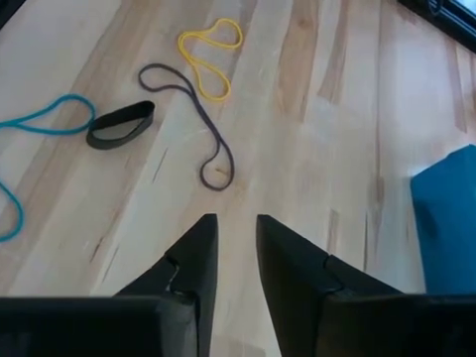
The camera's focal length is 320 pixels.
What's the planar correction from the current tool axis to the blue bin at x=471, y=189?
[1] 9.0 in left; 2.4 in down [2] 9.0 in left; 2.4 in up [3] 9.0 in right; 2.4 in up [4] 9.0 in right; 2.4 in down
4
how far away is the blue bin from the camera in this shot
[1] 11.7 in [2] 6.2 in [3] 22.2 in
1
